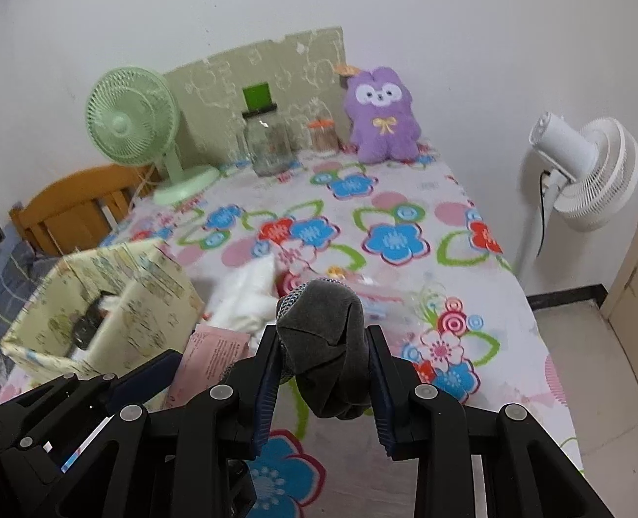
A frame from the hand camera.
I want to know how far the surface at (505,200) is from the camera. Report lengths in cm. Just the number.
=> 72.0
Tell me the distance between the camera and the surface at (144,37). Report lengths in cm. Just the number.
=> 50.6
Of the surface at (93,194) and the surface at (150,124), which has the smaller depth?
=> surface at (150,124)
